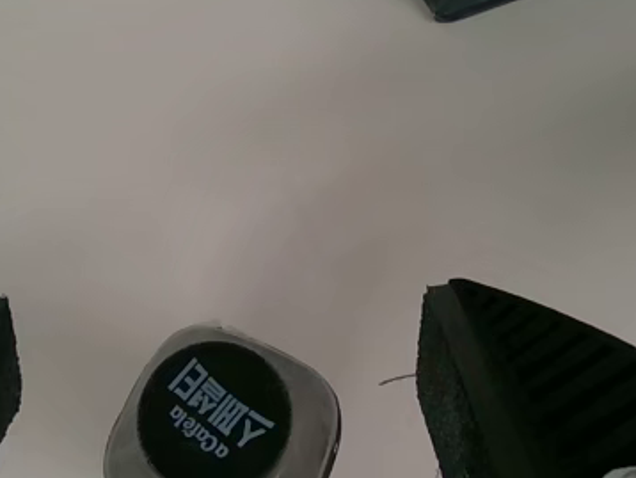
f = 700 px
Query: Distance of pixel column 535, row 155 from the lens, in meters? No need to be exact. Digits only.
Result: 0.40
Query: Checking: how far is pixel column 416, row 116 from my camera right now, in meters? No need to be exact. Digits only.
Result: 0.40
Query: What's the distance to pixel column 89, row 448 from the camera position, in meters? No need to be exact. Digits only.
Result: 0.32
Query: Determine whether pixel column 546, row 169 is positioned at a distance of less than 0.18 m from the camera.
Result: No
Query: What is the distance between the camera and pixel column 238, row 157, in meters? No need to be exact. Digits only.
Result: 0.38
